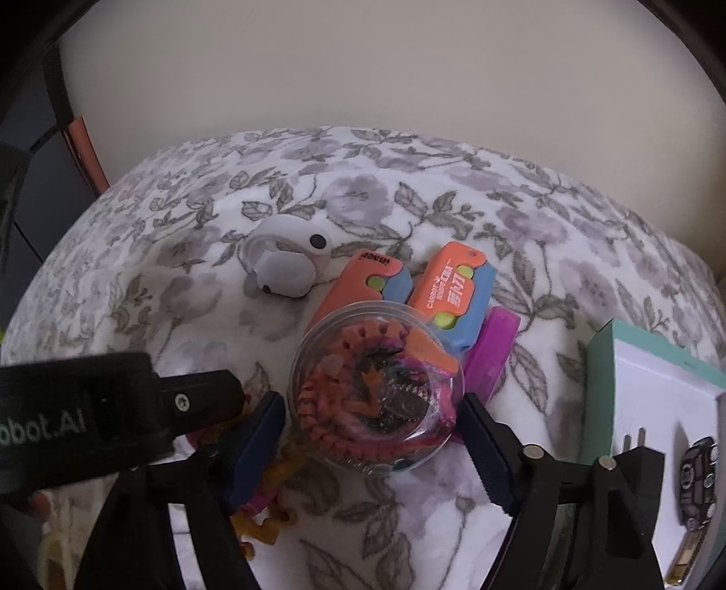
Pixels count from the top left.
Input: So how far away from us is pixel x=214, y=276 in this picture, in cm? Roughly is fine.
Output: roughly 19 cm
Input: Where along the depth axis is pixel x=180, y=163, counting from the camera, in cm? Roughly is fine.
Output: roughly 36 cm
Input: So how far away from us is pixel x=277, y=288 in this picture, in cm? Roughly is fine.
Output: roughly 17 cm
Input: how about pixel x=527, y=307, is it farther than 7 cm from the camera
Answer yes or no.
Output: yes
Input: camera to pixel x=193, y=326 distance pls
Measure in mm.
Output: roughly 166 mm
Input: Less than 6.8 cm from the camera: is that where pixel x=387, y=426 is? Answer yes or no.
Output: no
